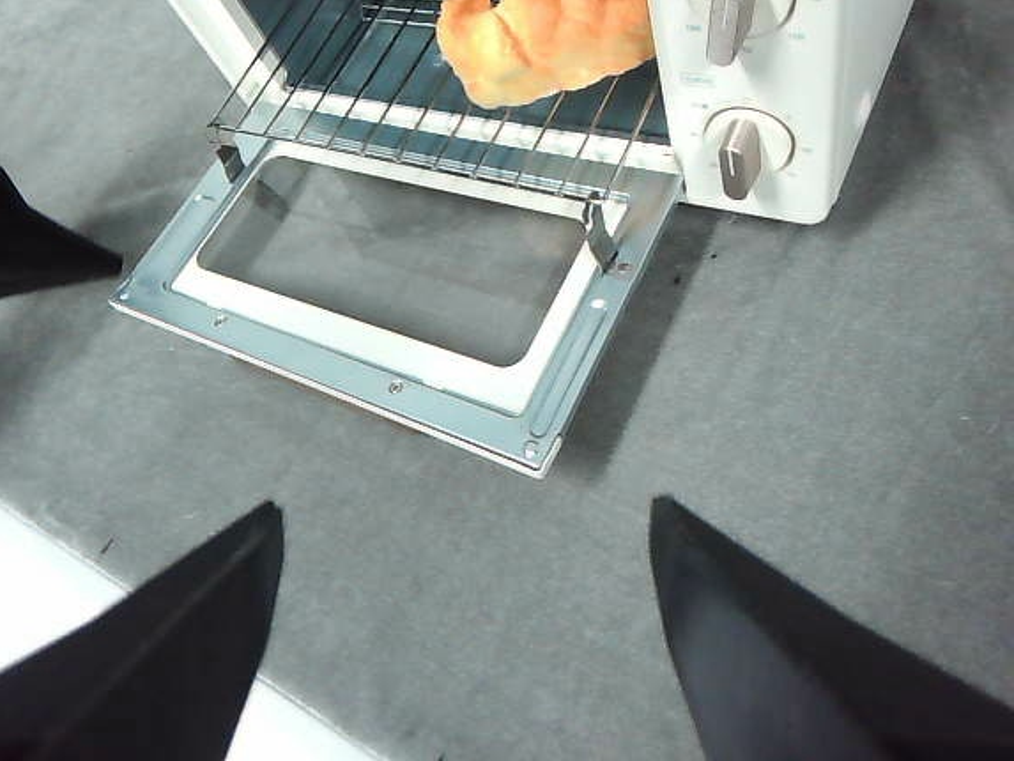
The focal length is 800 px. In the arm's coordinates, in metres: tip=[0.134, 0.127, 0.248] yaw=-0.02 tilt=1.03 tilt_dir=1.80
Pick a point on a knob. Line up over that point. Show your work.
Knob: at (752, 142)
Where the gripper would land: (689, 743)
Offset right in the image ≈ 0.070 m
Offset up in the image ≈ 0.203 m
Image right, in the arm's axes = (cos(yaw), sin(yaw)) = (cos(-0.02), sin(-0.02)) = (1.000, -0.020)
Image up, in the arm's axes = (-sin(yaw), cos(yaw)) = (0.020, 1.000)
Move = offset right × image right + offset up × image up = 0.070 × (1.000, -0.020) + 0.203 × (0.020, 1.000) = (0.074, 0.202) m
Target = tip + move = (0.134, 0.127) + (0.074, 0.202) = (0.208, 0.329) m
Length of the move = √(0.074² + 0.202²) = 0.215 m
Lined up to begin with (within 0.02 m)? 0.215 ≥ 0.02, so no
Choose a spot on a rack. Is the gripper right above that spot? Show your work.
Rack: at (347, 75)
Where the gripper would land: (689, 743)
Offset right in the image ≈ -0.146 m
Offset up in the image ≈ 0.381 m
Image right, in the arm's axes = (cos(yaw), sin(yaw)) = (cos(-0.02), sin(-0.02)) = (1.000, -0.020)
Image up, in the arm's axes = (-sin(yaw), cos(yaw)) = (0.020, 1.000)
Move = offset right × image right + offset up × image up = -0.146 × (1.000, -0.020) + 0.381 × (0.020, 1.000) = (-0.138, 0.384) m
Target = tip + move = (0.134, 0.127) + (-0.138, 0.384) = (-0.004, 0.511) m
Length of the move = √((-0.138)² + 0.384²) = 0.408 m
Lined up (within 0.02 m)? 0.408 ≥ 0.02, so no
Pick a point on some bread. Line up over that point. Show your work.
Bread: at (567, 27)
Where the gripper would land: (689, 743)
Offset right in the image ≈ 0.007 m (as if seen from straight overhead; perspective puts the point's pixel left of the landing spot)
Offset up in the image ≈ 0.265 m
Image right, in the arm's axes = (cos(yaw), sin(yaw)) = (cos(-0.02), sin(-0.02)) = (1.000, -0.020)
Image up, in the arm's axes = (-sin(yaw), cos(yaw)) = (0.020, 1.000)
Move = offset right × image right + offset up × image up = 0.007 × (1.000, -0.020) + 0.265 × (0.020, 1.000) = (0.012, 0.265) m
Target = tip + move = (0.134, 0.127) + (0.012, 0.265) = (0.146, 0.392) m
Length of the move = √(0.012² + 0.265²) = 0.265 m
Lined up to begin with (within 0.02 m)? 0.265 ≥ 0.02, so no
